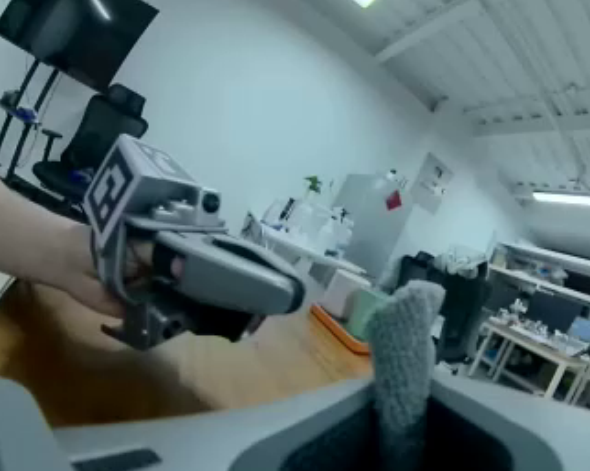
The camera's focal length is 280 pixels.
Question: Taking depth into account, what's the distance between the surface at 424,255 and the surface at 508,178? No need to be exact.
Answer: 196 cm

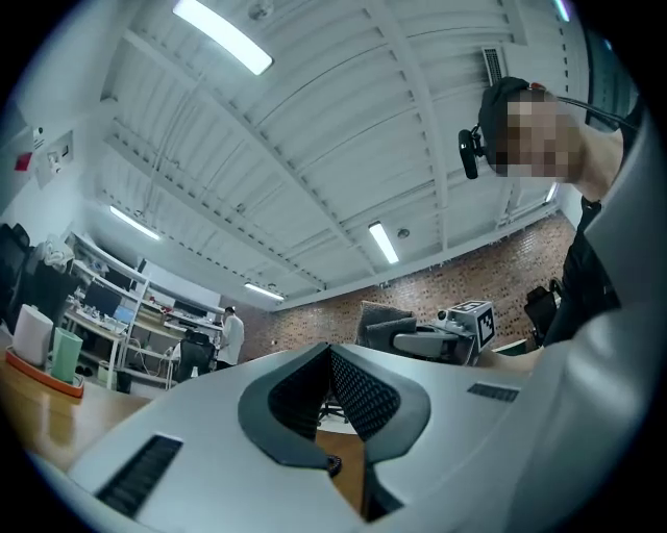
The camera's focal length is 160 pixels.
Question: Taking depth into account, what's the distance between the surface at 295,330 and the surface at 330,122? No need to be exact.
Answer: 478 cm

